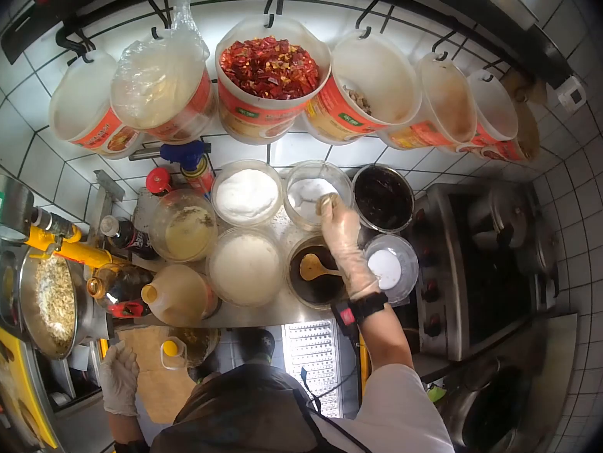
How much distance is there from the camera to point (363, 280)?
15.97 inches

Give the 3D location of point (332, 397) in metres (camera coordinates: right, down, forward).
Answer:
(0.192, 1.061, 1.184)

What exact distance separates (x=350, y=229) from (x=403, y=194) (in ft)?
1.059

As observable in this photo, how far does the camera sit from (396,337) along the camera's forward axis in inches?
13.76

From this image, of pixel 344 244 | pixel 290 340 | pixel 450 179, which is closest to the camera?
pixel 344 244

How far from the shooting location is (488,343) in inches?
23.85

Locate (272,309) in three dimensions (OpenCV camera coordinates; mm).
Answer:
(-130, 367, 1009)

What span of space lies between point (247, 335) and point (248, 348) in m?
0.077

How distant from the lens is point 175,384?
3.299ft

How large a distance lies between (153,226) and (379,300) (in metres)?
0.532

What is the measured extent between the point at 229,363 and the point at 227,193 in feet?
3.522

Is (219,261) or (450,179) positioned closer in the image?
(219,261)

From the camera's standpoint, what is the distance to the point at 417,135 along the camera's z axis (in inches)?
11.54

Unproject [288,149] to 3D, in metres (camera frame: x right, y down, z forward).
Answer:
(-0.037, -0.219, 0.650)

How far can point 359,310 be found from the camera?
1.307 ft

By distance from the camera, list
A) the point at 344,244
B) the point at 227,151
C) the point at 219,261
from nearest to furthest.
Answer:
the point at 344,244 < the point at 219,261 < the point at 227,151

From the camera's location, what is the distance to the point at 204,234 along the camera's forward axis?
58.6cm

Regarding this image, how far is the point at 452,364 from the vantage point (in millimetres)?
633

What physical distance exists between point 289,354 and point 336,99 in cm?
135.0

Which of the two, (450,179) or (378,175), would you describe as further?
(450,179)

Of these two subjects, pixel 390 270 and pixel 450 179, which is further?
pixel 450 179

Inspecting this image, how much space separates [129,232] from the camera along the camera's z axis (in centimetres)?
41.1

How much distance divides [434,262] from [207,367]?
4.382 feet
